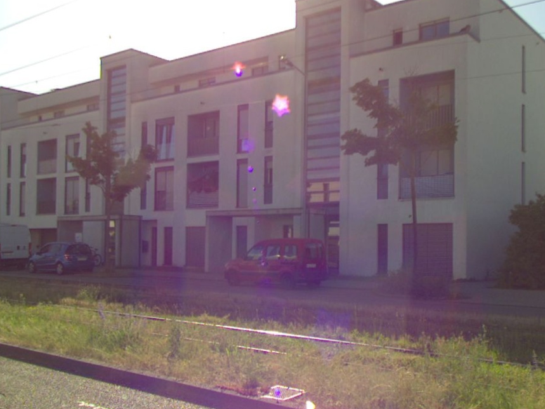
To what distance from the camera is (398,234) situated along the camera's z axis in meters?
27.5

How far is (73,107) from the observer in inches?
1824

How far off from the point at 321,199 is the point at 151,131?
11.8m

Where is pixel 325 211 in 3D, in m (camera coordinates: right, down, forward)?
(2.70, 0.35, 32.45)

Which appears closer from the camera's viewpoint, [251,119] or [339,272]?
[339,272]

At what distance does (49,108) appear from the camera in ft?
154

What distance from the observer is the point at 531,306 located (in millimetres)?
16948

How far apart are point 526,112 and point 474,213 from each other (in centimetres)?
885

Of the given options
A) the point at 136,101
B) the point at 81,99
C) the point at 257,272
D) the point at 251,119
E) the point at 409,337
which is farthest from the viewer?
the point at 81,99

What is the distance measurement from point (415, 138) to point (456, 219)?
7590 millimetres

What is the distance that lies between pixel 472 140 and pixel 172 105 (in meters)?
17.7

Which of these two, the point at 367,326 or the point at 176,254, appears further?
the point at 176,254

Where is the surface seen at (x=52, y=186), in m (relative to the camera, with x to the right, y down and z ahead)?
(-16.15, -1.27, 46.19)

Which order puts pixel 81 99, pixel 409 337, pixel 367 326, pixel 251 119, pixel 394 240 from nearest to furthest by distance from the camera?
1. pixel 409 337
2. pixel 367 326
3. pixel 394 240
4. pixel 251 119
5. pixel 81 99

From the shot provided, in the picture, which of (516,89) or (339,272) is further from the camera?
(516,89)

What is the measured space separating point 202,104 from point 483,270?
56.8 ft

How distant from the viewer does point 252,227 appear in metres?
32.6

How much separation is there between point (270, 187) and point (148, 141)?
9837 mm

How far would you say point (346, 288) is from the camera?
22.6m

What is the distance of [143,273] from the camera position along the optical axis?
106 feet

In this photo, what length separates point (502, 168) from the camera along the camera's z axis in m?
29.2

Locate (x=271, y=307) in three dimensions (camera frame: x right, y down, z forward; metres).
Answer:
(-0.01, 2.46, 15.54)

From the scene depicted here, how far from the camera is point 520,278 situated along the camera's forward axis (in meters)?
22.1
